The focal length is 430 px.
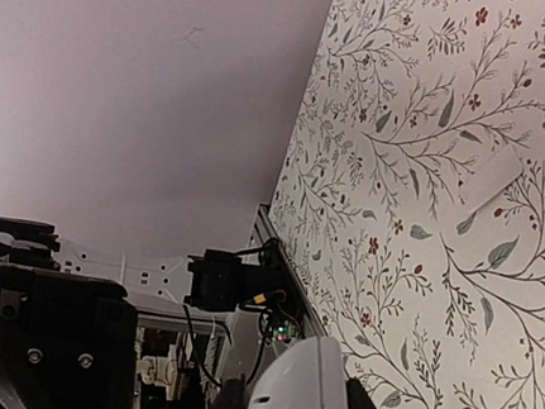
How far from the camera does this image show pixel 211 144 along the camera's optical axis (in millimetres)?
776

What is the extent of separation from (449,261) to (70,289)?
27.6 centimetres

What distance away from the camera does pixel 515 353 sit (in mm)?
244

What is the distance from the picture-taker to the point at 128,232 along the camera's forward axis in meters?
0.810

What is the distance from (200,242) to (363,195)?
456 mm

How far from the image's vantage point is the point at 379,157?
0.456 metres

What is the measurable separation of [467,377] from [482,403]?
0.081 ft

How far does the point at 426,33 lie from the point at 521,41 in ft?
0.449

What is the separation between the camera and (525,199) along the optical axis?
260 millimetres

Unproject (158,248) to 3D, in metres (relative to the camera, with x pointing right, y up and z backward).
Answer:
(-0.226, -0.089, -0.837)

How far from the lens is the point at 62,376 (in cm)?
14.7

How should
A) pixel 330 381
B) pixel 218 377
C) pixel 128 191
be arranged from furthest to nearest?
pixel 218 377
pixel 128 191
pixel 330 381

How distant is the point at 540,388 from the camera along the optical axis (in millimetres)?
218

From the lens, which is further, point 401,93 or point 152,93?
point 152,93

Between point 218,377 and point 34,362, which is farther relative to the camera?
point 218,377

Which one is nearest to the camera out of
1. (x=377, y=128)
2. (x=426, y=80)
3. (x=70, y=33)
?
(x=426, y=80)

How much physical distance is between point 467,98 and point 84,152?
643 millimetres

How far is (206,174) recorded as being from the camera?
2.615 ft

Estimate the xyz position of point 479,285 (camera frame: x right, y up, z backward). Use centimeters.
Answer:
(15.1, -6.1, -28.9)

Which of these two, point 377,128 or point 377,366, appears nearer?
point 377,366

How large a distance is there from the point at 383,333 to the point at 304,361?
353mm

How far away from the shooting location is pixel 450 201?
337 millimetres

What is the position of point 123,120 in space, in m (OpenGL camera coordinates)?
(-0.264, 0.144, -0.722)
